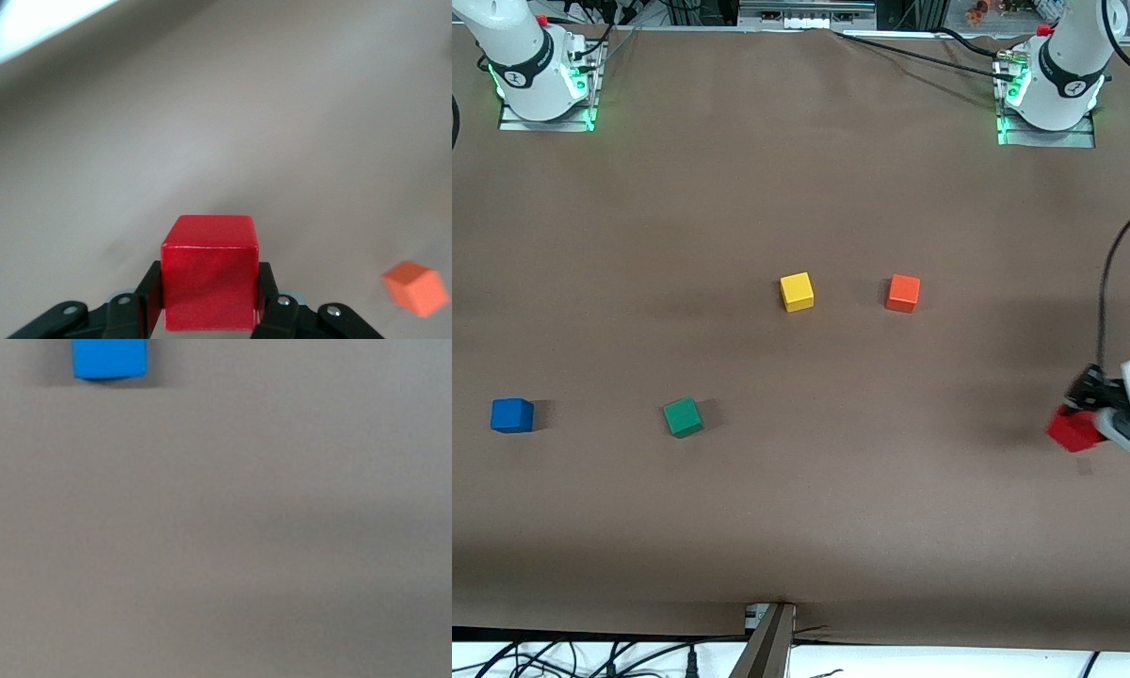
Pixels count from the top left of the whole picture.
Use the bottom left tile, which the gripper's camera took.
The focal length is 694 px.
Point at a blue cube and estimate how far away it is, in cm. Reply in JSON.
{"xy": [110, 339], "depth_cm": 46.4}
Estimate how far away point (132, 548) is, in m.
0.54
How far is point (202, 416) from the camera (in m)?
0.52
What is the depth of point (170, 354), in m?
0.52
